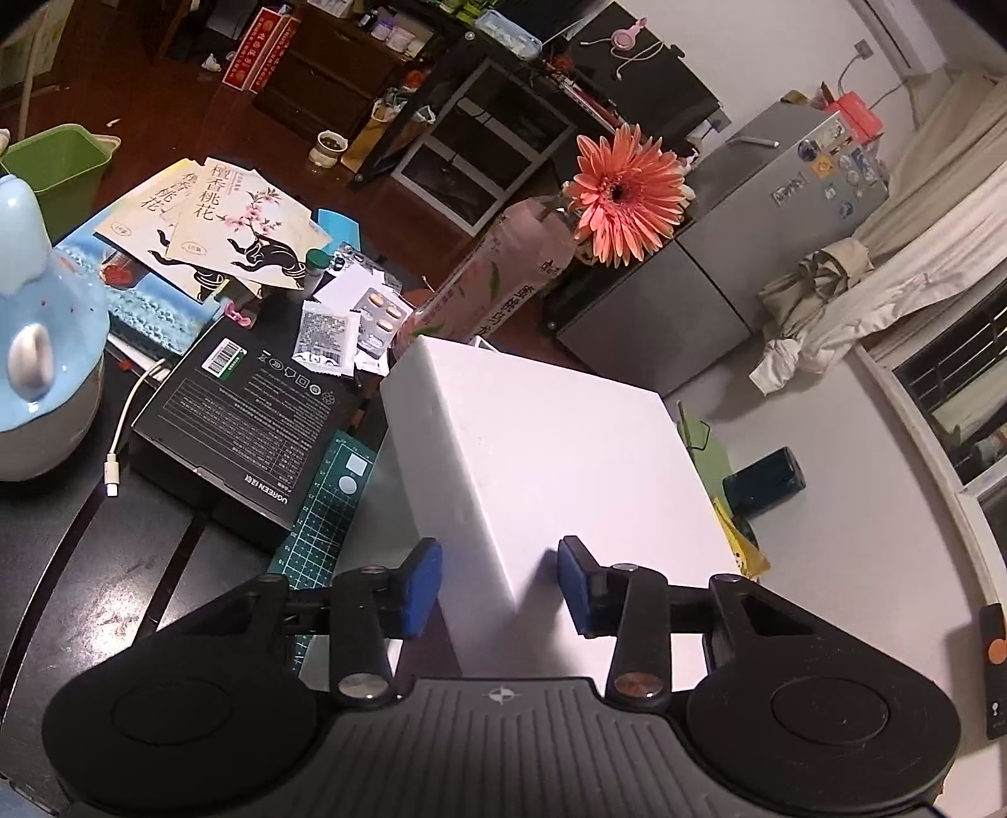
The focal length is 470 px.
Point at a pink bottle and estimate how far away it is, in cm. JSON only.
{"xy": [498, 277], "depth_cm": 32.8}
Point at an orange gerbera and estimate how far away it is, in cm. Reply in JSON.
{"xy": [627, 196], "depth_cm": 28.0}
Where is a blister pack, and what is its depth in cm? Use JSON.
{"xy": [378, 312], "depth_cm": 39.6}
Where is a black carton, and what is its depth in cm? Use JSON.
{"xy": [246, 428], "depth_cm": 22.2}
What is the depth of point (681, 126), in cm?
147.5
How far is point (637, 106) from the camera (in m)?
1.431
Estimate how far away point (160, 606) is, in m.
0.182
